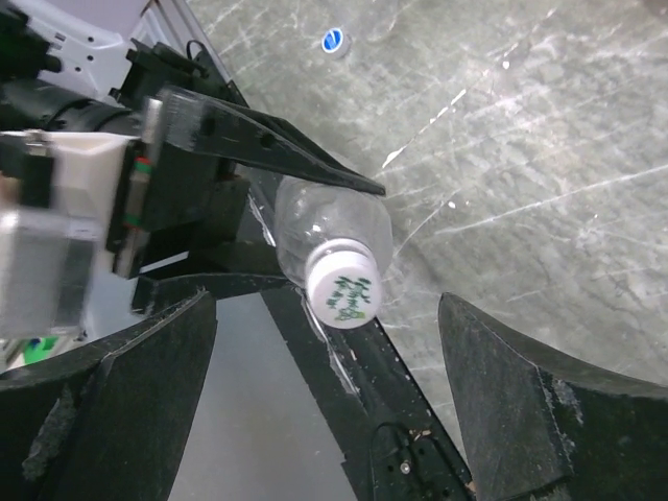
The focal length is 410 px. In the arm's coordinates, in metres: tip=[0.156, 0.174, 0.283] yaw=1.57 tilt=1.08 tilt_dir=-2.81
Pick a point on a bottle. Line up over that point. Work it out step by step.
Bottle: at (332, 232)
Where the gripper would land: (341, 298)
Error right in the image ≈ -0.016 m
Error up in the image ≈ 0.029 m
Image right, in the arm's axes = (cos(yaw), sin(yaw)) = (cos(1.57), sin(1.57)) = (0.001, 1.000)
Image up, in the arm's axes = (-sin(yaw), cos(yaw)) = (-1.000, 0.001)
Move = error right * image right + error up * image up = -0.016 * (0.001, 1.000) + 0.029 * (-1.000, 0.001) = (-0.029, -0.016) m
Target = tip + move = (0.156, 0.174) + (-0.029, -0.016) = (0.127, 0.158) m
Distance to move = sqrt((-0.029)^2 + (-0.016)^2) = 0.033 m
Lined up before the move (within 0.02 m)? 0.033 >= 0.02, so no
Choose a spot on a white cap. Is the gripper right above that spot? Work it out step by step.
White cap: at (344, 289)
Where the gripper would land: (341, 298)
Error right in the image ≈ 0.002 m
Error up in the image ≈ 0.003 m
Image right, in the arm's axes = (cos(yaw), sin(yaw)) = (cos(1.57), sin(1.57)) = (0.001, 1.000)
Image up, in the arm's axes = (-sin(yaw), cos(yaw)) = (-1.000, 0.001)
Move = error right * image right + error up * image up = 0.002 * (0.001, 1.000) + 0.003 * (-1.000, 0.001) = (-0.003, 0.002) m
Target = tip + move = (0.156, 0.174) + (-0.003, 0.002) = (0.153, 0.176) m
Distance to move = sqrt((-0.003)^2 + 0.002^2) = 0.004 m
Lined up (within 0.02 m)? 0.004 < 0.02, so yes
